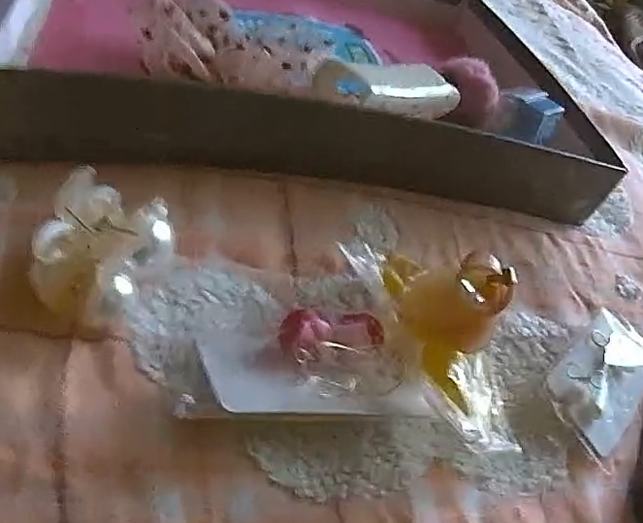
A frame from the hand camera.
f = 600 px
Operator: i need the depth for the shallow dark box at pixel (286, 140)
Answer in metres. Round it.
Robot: Around 0.23 metres.
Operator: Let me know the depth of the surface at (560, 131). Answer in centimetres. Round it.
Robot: Around 33 centimetres.
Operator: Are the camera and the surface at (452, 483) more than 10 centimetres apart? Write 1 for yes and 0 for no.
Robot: 1
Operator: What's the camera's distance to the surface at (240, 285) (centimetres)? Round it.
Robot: Around 20 centimetres.
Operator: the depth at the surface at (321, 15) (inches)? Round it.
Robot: Around 15 inches.
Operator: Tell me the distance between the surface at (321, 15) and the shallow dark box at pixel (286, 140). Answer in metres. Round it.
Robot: Around 0.19 metres.
